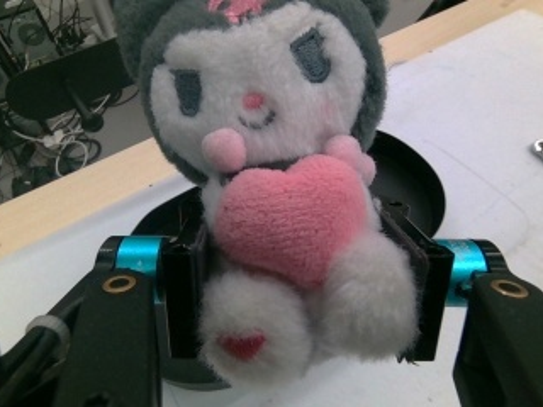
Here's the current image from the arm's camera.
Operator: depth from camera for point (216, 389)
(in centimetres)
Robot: 25.4
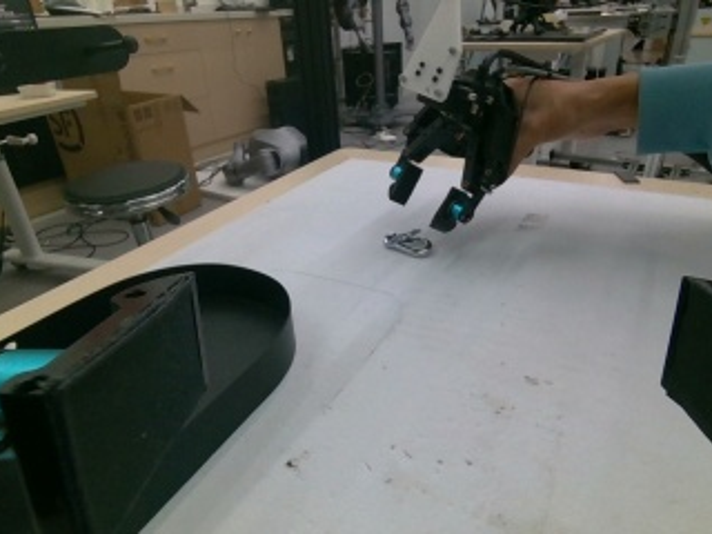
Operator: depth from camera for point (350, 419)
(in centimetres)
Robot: 26.8
